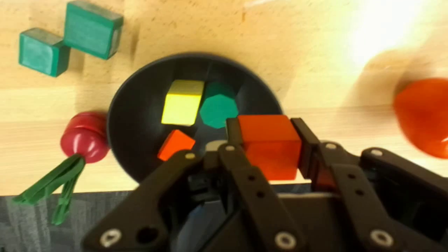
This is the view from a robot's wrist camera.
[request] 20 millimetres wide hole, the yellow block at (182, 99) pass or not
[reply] no
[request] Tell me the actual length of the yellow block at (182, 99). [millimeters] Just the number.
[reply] 49
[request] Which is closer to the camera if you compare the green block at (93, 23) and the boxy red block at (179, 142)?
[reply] green block
